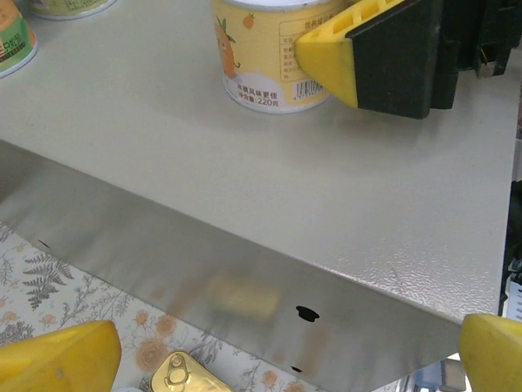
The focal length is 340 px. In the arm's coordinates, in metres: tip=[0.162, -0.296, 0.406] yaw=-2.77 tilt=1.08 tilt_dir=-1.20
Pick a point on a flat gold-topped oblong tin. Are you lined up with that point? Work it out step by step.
Flat gold-topped oblong tin: pixel (190, 386)
Where the gripper would land if it went straight down: (289, 365)
Offset right in the picture ≈ -0.114 m
Offset up in the picture ≈ 0.038 m (as if seen from straight overhead; perspective puts the point's pixel below the landing spot)
Picture right, in the arm's axes = (cos(yaw), sin(yaw)) = (cos(-2.77), sin(-2.77)) = (-0.932, -0.363)
Picture up, in the arm's axes = (-sin(yaw), cos(yaw)) = (0.363, -0.932)
Move = offset right × picture right + offset up × picture up = -0.114 × (-0.932, -0.363) + 0.038 × (0.363, -0.932) = (0.120, 0.006) m
Goal = tip + move = (0.162, -0.296) + (0.120, 0.006) = (0.282, -0.290) m
Length of the move = √(0.120² + 0.006²) = 0.120 m
Lined up (within 0.02 m)? 0.120 ≥ 0.02, so no
